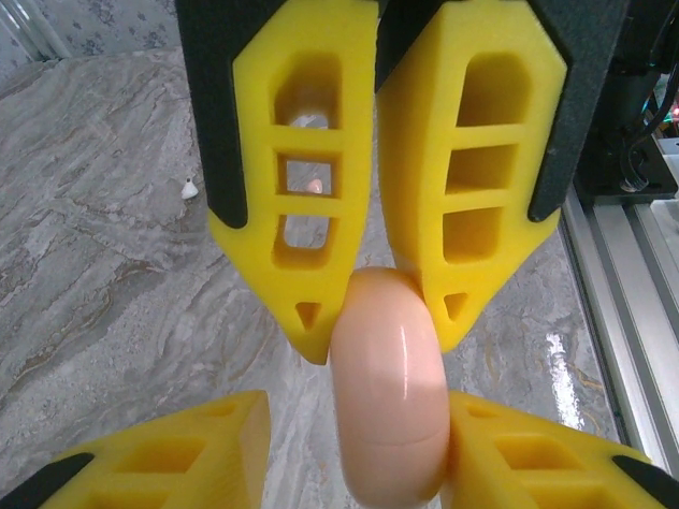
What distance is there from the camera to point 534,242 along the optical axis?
0.075 m

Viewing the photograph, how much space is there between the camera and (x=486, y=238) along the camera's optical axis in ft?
0.255

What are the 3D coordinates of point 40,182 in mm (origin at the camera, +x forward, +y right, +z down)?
(464, -330, -80)

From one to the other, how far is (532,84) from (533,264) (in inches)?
10.89

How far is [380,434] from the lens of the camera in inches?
2.67

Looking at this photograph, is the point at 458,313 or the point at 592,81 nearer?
the point at 592,81

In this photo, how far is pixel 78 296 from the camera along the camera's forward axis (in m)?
0.358

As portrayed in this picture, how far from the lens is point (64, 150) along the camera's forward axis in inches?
19.41

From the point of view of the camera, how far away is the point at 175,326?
1.067 ft

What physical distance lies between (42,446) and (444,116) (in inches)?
13.61

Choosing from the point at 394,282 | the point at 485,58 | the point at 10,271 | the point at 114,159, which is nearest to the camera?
the point at 485,58

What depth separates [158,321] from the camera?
33.0cm

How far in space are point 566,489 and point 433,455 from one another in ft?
0.068

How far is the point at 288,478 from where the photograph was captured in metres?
0.250

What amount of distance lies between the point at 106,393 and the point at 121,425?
0.029m

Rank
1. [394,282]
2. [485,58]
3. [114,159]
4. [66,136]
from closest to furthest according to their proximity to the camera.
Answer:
[485,58]
[394,282]
[114,159]
[66,136]

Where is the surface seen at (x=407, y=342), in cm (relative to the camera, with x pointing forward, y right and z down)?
(7.1, 1.2, 1.5)

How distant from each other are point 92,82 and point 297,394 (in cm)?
54.9

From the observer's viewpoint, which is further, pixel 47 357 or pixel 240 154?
pixel 47 357

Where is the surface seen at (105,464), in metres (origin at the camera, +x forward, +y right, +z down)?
(0.060, -0.034, 0.030)

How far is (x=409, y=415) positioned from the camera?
0.068m

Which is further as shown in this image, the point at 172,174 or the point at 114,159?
the point at 114,159

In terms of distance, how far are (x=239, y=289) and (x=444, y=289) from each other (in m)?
0.278
